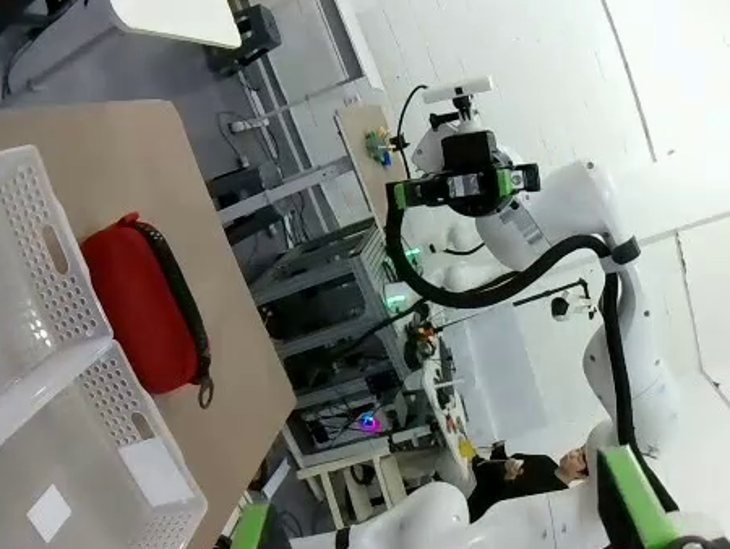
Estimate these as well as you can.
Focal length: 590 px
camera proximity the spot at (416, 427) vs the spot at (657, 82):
The spot at (416, 427)
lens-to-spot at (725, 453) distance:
3.03 metres
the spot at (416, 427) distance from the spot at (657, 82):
2.75 metres
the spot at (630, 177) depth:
3.71 metres
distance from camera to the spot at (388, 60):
3.85 metres
